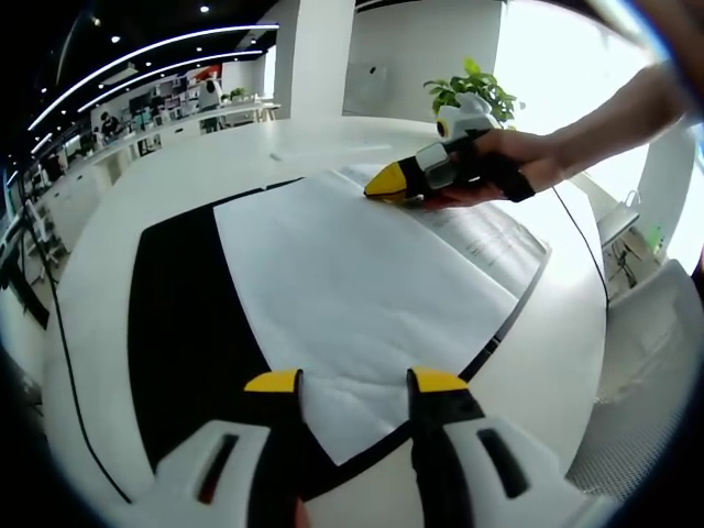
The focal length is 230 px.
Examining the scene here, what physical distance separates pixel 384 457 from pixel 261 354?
0.312ft

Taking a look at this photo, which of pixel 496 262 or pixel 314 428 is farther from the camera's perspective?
pixel 496 262

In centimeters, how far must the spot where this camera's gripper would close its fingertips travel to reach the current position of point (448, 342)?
6.6

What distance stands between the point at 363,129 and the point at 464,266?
0.706 meters

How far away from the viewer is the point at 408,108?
2409 mm

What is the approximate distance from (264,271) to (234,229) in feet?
0.257

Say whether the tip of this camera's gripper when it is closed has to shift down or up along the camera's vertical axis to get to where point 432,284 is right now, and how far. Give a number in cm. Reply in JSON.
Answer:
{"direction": "up", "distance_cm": 4.3}

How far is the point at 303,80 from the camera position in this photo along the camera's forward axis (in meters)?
2.010

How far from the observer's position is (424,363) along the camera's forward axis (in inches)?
5.19

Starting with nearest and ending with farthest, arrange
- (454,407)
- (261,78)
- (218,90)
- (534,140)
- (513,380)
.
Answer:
(454,407)
(513,380)
(534,140)
(218,90)
(261,78)

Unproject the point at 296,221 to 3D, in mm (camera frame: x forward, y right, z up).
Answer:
(233, -61, 44)

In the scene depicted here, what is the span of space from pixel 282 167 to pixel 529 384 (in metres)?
0.437

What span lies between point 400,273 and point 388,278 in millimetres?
12

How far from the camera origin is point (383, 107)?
2.657 m

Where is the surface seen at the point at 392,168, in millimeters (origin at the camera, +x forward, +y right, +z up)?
(231, 39, 102)

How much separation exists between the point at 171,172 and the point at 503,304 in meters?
0.620

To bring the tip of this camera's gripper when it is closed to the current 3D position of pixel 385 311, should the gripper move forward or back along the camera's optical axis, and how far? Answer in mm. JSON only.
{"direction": "forward", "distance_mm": 43}

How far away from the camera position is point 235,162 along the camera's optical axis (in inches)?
15.16

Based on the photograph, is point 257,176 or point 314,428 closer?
point 314,428

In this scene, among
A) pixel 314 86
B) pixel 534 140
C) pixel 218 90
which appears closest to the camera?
pixel 534 140

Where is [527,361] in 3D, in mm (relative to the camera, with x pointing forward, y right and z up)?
(135, 137, -77)

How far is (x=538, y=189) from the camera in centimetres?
18.6

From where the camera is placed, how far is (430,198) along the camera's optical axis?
0.245m

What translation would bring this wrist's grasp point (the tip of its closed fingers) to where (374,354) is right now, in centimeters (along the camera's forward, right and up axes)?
(1.9, 0.8, 0.3)

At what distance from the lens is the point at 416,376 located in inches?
3.77

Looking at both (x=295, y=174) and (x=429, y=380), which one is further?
(x=295, y=174)

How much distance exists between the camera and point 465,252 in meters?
0.211
